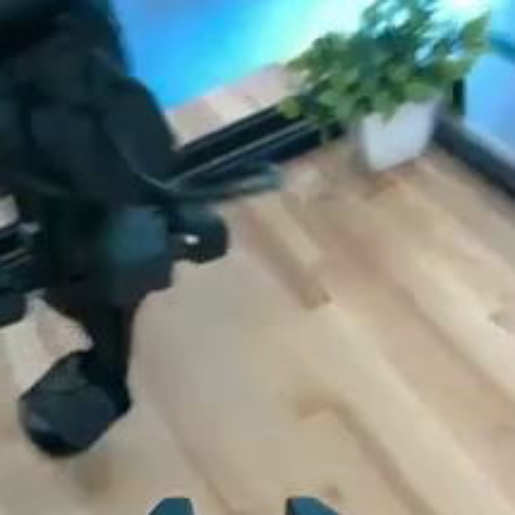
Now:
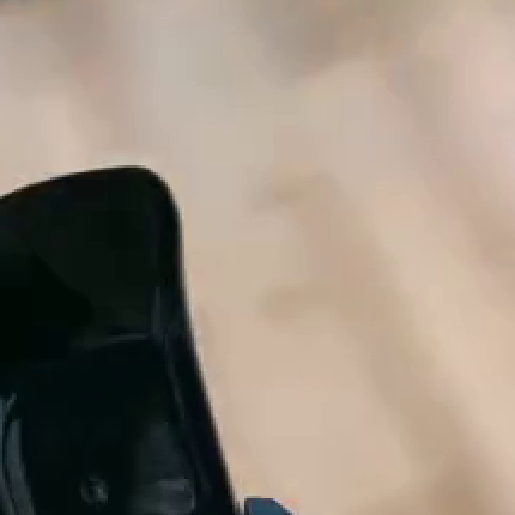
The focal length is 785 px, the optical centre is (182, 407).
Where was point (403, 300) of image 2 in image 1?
[438, 477]
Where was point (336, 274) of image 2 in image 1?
[375, 462]
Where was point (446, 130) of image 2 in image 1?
[444, 336]
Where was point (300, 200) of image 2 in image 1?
[332, 405]
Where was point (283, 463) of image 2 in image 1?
out of view
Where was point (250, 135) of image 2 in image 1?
[280, 358]
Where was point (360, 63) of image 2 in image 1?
[361, 293]
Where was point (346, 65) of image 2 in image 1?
[350, 296]
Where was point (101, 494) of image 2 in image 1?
moved
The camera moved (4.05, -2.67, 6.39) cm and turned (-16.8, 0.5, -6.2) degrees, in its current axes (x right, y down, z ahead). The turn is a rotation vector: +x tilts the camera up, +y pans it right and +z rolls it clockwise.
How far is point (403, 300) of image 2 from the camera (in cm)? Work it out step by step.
Match in image 1: (438, 477)
Lens distortion: small
With the camera's turn undone = (438, 477) rotated by (16.8, -0.5, 6.2) degrees = (437, 273)
Parallax in x = 437 − 403 = 34 px
Pixels from centre = 437 − 182 = 255 px
Depth = (focal length × move right − pixels from centre × move ahead) ÷ parallax = (785 × 4.05 − 255 × 6.39) ÷ 34 = (3179.25 − 1629.45) ÷ 34 = 1549.8 ÷ 34 = 45.6 cm
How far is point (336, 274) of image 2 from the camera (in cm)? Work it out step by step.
Match in image 1: (375, 462)
Lens distortion: small
With the camera's turn undone = (375, 462) rotated by (16.8, -0.5, 6.2) degrees = (377, 250)
Parallax in x = 377 − 336 = 41 px
Pixels from centre = 377 − 182 = 195 px
Depth = (focal length × move right − pixels from centre × move ahead) ÷ parallax = (785 × 4.05 − 195 × 6.39) ÷ 41 = (3179.25 − 1246.05) ÷ 41 = 1933.2 ÷ 41 = 47.2 cm
